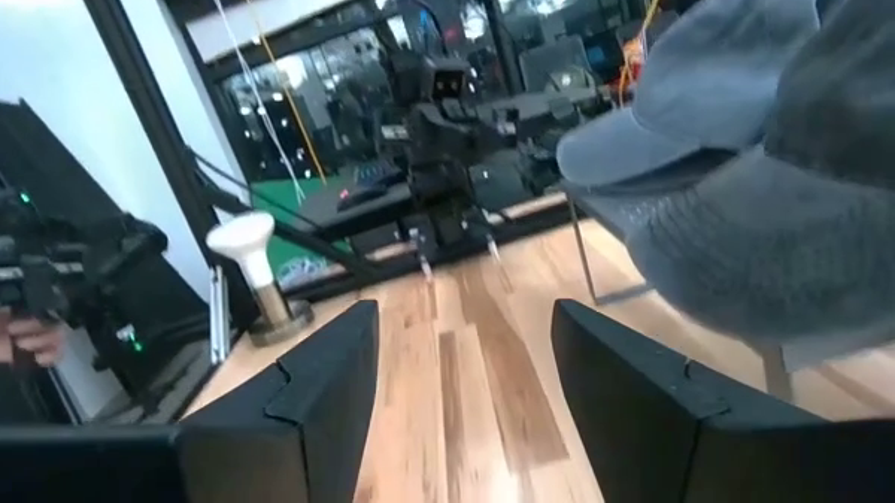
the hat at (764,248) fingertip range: 14 cm
